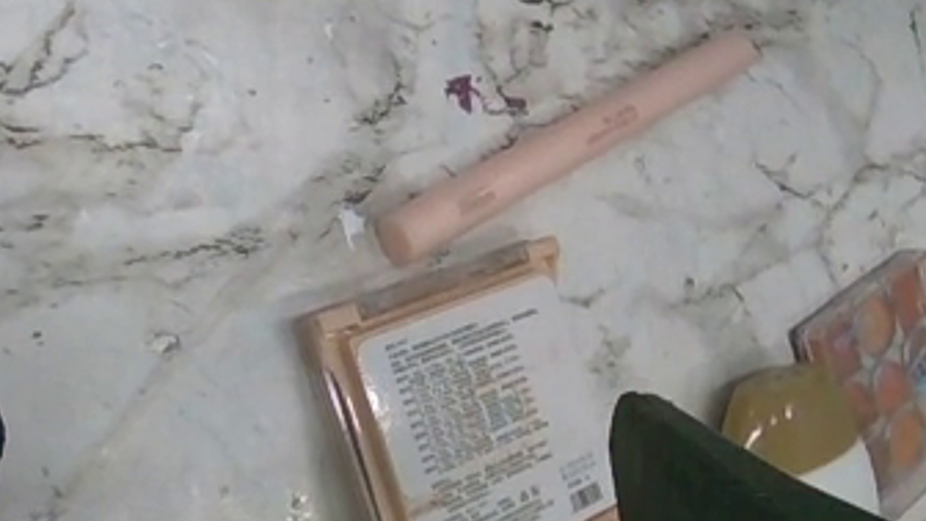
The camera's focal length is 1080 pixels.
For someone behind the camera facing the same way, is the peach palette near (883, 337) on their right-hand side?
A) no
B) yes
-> B
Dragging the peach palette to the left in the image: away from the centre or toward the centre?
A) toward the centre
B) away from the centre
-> A
